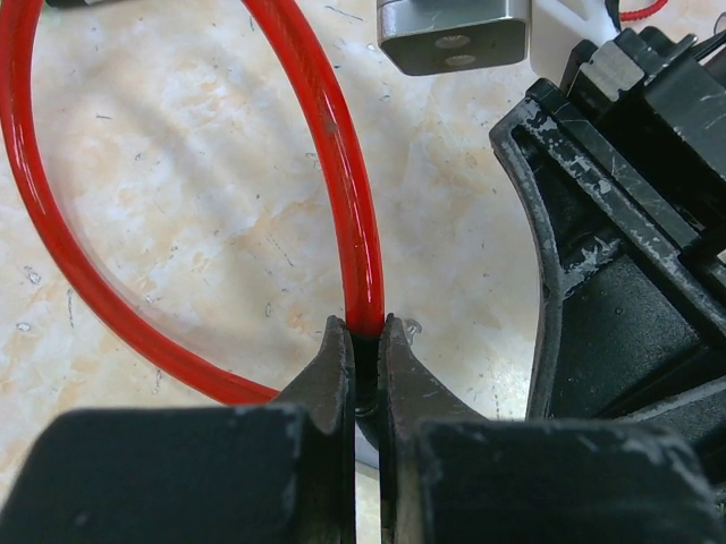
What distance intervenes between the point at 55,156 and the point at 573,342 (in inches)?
10.19

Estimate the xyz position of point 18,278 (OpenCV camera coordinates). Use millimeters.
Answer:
(-171, 3, 214)

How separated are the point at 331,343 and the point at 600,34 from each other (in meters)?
0.112

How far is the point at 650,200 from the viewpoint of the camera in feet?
0.321

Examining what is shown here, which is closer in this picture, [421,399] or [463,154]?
[421,399]

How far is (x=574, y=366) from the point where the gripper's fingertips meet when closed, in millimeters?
63

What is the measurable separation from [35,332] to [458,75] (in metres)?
0.270

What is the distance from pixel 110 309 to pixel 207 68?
0.475 ft

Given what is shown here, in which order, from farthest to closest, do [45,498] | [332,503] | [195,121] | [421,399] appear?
[195,121], [421,399], [332,503], [45,498]

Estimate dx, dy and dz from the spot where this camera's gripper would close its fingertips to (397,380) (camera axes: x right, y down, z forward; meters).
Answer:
(0.005, 0.004, -0.056)

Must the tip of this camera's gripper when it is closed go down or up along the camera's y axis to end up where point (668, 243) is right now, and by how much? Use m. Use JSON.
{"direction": "up", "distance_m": 0.026}

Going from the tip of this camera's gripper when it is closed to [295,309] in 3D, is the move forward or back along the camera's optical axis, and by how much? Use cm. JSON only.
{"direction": "forward", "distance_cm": 7.9}

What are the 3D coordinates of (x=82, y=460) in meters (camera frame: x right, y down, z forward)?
(-0.021, 0.014, 0.032)

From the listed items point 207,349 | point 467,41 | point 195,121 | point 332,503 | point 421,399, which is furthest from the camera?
point 195,121

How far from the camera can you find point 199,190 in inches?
9.26

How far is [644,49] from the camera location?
3.46 inches

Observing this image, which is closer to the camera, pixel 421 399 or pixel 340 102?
pixel 421 399

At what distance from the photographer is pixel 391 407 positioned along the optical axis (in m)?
0.078

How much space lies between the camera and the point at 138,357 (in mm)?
213

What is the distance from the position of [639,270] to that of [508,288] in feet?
0.453

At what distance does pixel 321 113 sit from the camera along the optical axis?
125mm

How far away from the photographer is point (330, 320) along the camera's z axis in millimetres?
142

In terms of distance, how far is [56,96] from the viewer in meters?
0.237

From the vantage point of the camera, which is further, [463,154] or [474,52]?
[463,154]

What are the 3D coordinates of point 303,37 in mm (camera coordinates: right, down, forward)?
(-19, -67, 125)

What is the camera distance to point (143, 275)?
22.2 centimetres

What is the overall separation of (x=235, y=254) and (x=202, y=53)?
0.122m
